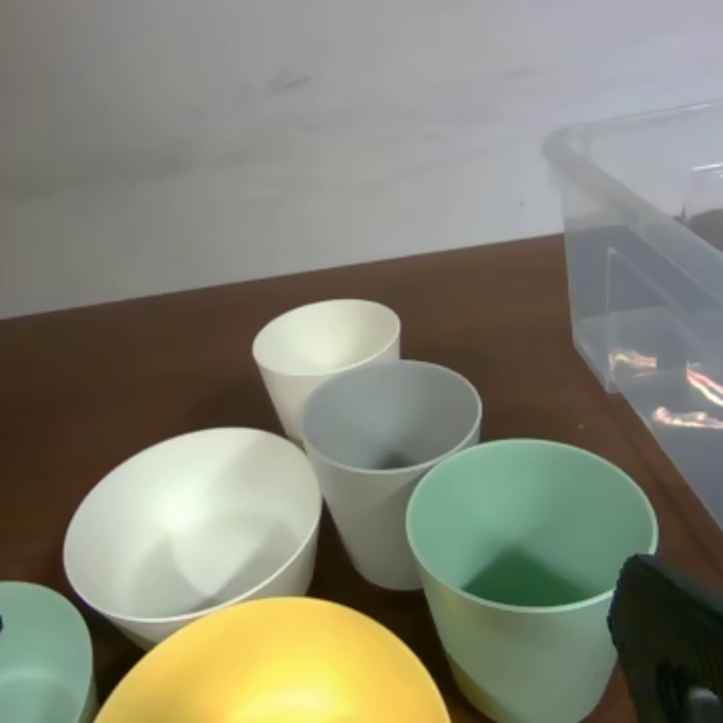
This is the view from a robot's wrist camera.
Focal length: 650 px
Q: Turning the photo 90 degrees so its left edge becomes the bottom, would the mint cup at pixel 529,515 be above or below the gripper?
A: above
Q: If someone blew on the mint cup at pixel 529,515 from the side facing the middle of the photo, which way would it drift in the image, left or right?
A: right
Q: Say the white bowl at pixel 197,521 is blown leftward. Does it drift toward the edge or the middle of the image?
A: the edge
